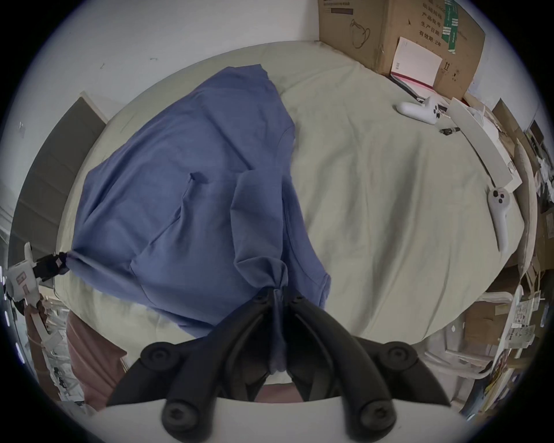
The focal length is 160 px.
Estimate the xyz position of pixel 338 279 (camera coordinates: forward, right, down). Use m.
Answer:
(0.140, 0.058, 0.054)

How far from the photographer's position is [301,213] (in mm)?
160

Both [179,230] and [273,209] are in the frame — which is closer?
[273,209]

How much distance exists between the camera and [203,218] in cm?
18.1

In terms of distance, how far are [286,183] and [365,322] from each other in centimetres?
16.1

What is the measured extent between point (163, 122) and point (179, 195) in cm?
21.7

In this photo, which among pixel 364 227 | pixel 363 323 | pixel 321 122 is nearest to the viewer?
pixel 363 323

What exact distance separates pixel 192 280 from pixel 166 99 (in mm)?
569

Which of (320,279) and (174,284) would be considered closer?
(320,279)

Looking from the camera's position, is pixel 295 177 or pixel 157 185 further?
pixel 157 185

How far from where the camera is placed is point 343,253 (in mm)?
147

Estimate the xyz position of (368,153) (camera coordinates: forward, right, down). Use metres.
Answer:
(0.183, 0.121, -0.091)

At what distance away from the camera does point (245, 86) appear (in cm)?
24.8

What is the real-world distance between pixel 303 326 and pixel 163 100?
0.66 meters

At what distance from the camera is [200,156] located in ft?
0.69

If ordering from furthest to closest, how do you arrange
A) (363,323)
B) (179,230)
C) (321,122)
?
(321,122)
(179,230)
(363,323)

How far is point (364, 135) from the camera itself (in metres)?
0.19

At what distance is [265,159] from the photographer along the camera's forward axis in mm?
190

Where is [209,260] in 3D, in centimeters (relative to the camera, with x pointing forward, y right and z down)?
(16.4, -7.3, 4.2)

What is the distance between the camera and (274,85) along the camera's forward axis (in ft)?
0.87

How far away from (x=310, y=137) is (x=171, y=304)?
0.892 feet

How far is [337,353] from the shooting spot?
46 mm

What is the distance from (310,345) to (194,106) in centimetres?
39.4
